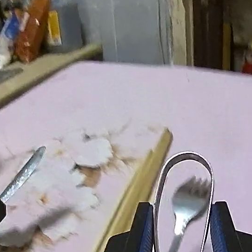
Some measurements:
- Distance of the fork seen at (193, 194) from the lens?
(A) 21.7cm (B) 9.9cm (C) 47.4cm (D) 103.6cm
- (A) 21.7cm
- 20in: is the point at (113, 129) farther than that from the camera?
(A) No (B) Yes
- (A) No
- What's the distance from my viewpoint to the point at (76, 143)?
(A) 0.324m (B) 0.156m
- (A) 0.324m
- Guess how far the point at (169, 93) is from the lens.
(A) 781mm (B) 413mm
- (B) 413mm
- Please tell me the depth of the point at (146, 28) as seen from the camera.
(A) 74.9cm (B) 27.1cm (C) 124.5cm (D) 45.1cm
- (A) 74.9cm
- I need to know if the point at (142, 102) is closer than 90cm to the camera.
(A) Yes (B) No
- (A) Yes
